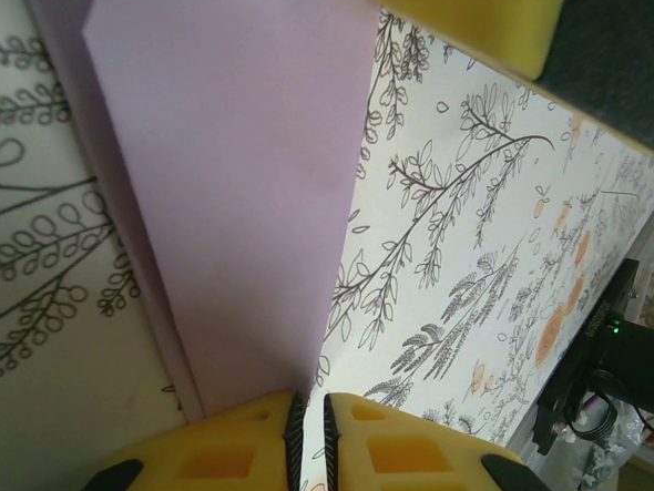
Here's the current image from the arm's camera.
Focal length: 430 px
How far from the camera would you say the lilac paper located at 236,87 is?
6.2 cm

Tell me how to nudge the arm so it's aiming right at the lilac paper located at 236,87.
1.1 cm left / 6.6 cm up

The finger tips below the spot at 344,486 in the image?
no

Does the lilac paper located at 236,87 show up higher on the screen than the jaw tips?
yes

